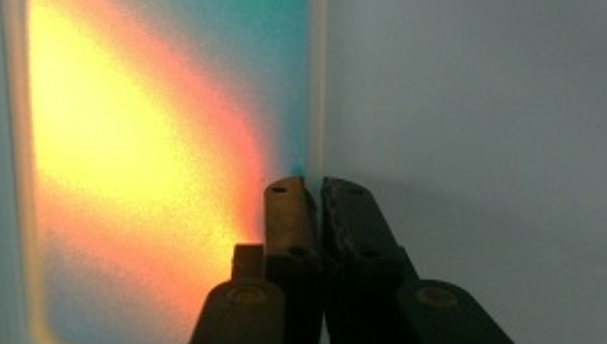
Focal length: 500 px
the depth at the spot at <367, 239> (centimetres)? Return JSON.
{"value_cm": 7.7}

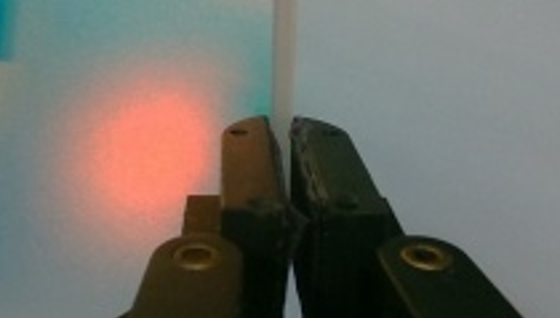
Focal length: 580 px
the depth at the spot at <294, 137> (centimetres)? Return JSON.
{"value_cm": 10.5}

